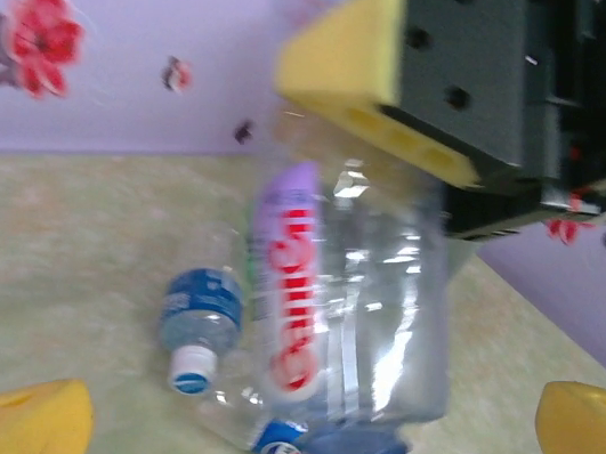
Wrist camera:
is the camera less than 0.23 metres away from the red-lettered label at <293, 293>
Reply YES or NO.
YES

Let me know the depth of the white cap at <193, 363>. Give it in meters.
0.308

Order pixel <498, 349> and pixel <304, 230> by distance to the camera: which is closest?
pixel <304, 230>

Where along the depth axis is pixel <103, 152>, counting from the camera in meters?
0.563

Which one's further back, pixel <490, 372> or pixel <507, 272>?
pixel <507, 272>

